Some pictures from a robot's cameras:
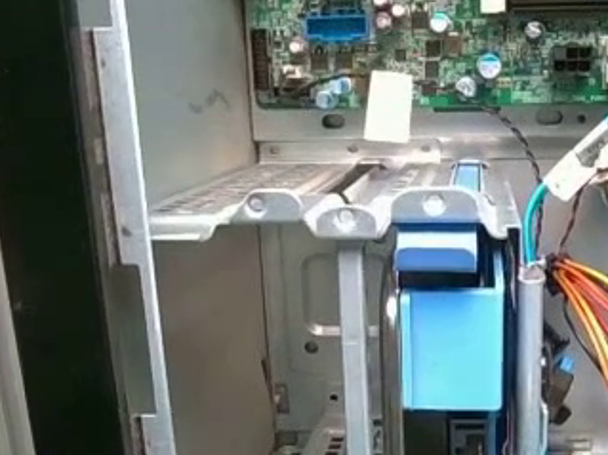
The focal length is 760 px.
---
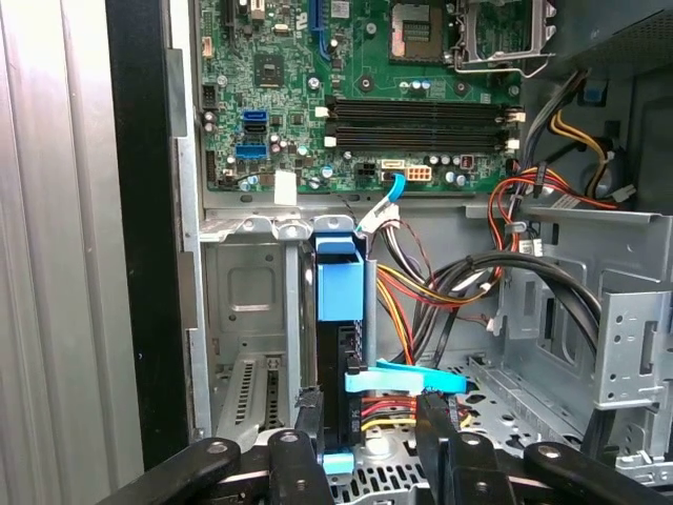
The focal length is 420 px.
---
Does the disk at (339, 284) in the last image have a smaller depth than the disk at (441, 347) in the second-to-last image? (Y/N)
N
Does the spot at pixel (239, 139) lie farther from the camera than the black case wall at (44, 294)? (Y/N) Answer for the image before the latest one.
Y
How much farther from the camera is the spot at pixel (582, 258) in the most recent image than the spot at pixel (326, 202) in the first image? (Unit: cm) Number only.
11.2
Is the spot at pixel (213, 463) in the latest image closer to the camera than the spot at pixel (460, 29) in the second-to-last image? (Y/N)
Y
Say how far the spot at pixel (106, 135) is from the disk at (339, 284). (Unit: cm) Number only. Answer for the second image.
23.5
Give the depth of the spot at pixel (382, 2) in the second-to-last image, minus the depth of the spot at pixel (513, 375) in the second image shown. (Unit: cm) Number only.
-7.6
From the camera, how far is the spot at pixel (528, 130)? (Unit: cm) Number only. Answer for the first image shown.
28.5
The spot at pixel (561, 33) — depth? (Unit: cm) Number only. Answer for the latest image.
29.1
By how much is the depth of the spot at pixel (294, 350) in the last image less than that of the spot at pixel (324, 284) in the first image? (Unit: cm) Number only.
12.9
